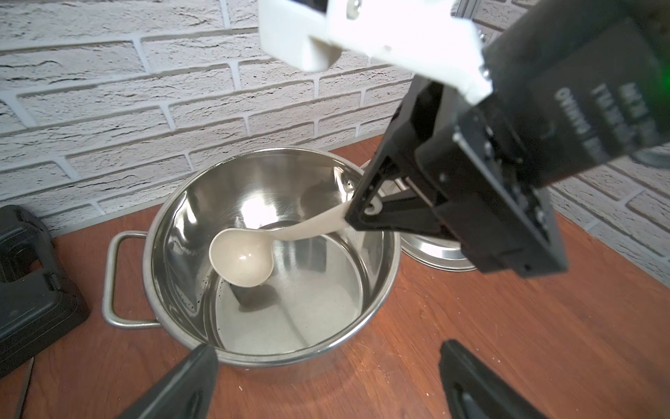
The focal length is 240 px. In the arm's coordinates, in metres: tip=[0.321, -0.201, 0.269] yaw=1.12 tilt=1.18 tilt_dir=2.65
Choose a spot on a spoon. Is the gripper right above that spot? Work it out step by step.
Spoon: at (240, 248)
Where the gripper would land: (313, 405)
Error right in the image: about -0.102 m
Error up in the image: about 0.145 m
Image right, in the arm's axes = (cos(yaw), sin(yaw)) = (cos(1.12), sin(1.12)) = (0.436, 0.900)
Image up, in the arm's axes = (-sin(yaw), cos(yaw)) = (-0.900, 0.436)
Move = error right * image right + error up * image up = -0.102 * (0.436, 0.900) + 0.145 * (-0.900, 0.436) = (-0.175, -0.029) m
Goal = tip + move = (0.321, -0.201) + (-0.175, -0.029) = (0.146, -0.230) m
Length of the move = sqrt((-0.175)^2 + (-0.029)^2) = 0.177 m
Lined up (within 0.02 m)? 0.177 >= 0.02, so no
